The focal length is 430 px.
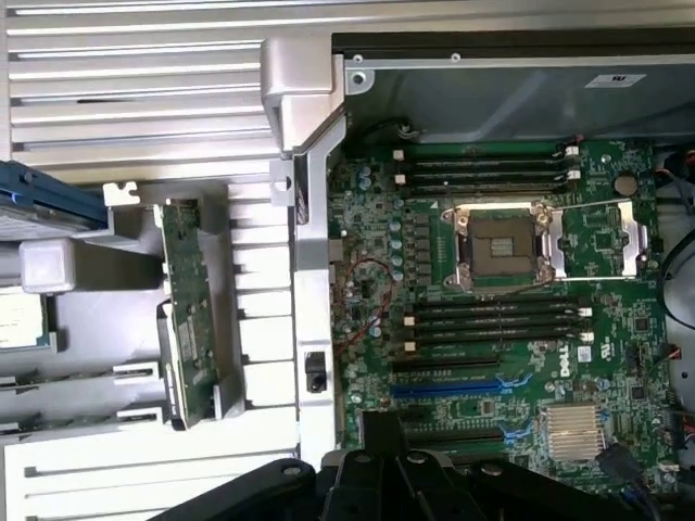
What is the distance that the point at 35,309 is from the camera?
0.343m

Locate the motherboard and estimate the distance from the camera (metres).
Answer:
[608, 251], 0.370 metres

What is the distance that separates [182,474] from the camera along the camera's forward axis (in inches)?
14.38

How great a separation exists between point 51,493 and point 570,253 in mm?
492

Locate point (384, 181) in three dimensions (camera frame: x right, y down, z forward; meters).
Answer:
(0.033, -0.071, 0.364)

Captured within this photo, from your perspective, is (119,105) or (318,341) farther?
(119,105)

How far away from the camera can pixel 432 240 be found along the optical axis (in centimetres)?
36.5

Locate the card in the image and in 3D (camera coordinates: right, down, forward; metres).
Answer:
(187, 315), at (-0.113, 0.035, 0.301)

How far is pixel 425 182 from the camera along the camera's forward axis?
363 millimetres

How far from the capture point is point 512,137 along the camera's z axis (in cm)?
36.2

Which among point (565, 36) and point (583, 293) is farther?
point (583, 293)

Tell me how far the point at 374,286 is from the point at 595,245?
0.648 ft

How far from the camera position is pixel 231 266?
1.228ft

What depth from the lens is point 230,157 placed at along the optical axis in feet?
1.245

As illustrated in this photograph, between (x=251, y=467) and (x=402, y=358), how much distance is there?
16.1cm

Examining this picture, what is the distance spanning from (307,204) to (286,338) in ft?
0.594

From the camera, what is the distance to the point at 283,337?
1.231 ft

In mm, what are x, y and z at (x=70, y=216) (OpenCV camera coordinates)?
(-192, -34, 294)
